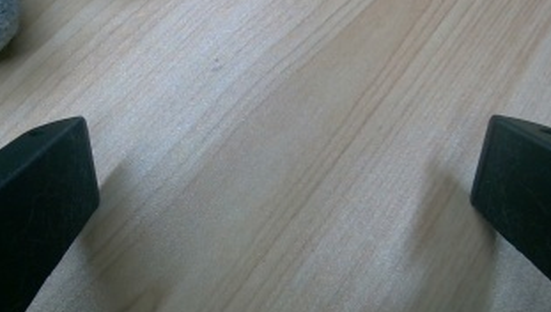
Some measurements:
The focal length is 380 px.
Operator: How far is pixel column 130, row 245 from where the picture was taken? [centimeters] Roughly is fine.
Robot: Roughly 9 centimeters.
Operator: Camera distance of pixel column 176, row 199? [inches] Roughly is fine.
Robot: It's about 4 inches away.
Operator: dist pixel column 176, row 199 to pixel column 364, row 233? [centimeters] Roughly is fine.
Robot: Somewhere around 5 centimeters.
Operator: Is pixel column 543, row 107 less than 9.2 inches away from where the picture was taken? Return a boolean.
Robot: true
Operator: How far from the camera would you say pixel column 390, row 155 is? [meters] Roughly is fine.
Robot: Its depth is about 0.10 meters.
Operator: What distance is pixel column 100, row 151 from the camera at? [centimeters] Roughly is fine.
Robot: It's roughly 10 centimeters from the lens.
